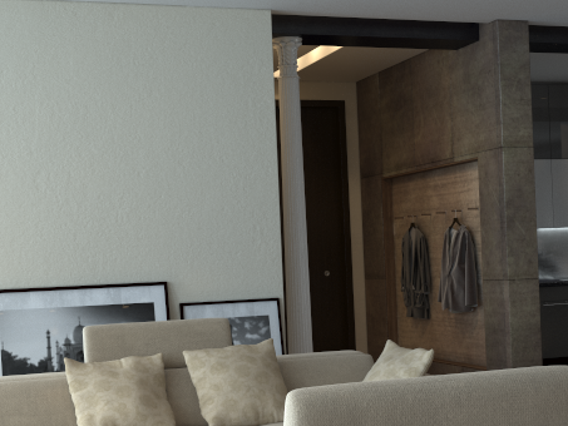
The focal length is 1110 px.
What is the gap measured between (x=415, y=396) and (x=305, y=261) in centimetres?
565

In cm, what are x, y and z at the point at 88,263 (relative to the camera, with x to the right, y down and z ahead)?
(-127, 34, 738)

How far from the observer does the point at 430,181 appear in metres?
9.82

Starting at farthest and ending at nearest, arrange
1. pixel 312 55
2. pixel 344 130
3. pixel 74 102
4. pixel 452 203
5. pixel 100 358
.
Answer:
pixel 344 130, pixel 312 55, pixel 452 203, pixel 74 102, pixel 100 358

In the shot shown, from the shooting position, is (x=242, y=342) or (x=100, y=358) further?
(x=242, y=342)

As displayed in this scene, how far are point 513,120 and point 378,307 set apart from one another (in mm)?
3002

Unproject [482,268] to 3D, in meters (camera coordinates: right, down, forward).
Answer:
(1.61, 0.45, 8.92)

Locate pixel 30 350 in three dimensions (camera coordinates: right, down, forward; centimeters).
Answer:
(-160, 88, 716)

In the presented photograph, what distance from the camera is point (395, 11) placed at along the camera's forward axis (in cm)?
804

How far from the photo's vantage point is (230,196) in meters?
7.69

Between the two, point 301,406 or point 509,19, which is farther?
point 509,19

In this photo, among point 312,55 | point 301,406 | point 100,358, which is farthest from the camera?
point 312,55

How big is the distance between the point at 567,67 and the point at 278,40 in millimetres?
3646

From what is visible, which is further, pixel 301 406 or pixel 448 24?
pixel 448 24

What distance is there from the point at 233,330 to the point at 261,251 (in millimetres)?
583

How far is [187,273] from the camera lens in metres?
7.57

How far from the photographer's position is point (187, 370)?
19.6ft

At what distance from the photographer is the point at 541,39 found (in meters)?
8.84

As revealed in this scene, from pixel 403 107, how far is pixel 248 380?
190 inches

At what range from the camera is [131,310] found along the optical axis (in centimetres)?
740

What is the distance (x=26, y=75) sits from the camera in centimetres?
733

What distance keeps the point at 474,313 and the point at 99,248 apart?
3292 mm

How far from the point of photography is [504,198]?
8.34 meters
